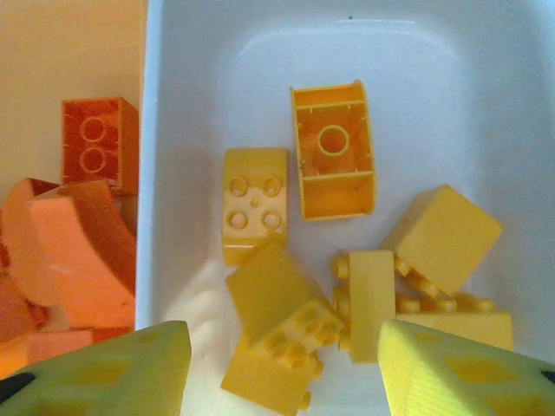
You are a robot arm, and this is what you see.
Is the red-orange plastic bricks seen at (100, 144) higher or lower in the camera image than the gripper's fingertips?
higher
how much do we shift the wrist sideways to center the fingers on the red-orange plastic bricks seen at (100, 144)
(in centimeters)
left by 9.4
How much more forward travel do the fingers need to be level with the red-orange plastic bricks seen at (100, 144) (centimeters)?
10.3
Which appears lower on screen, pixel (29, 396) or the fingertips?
pixel (29, 396)
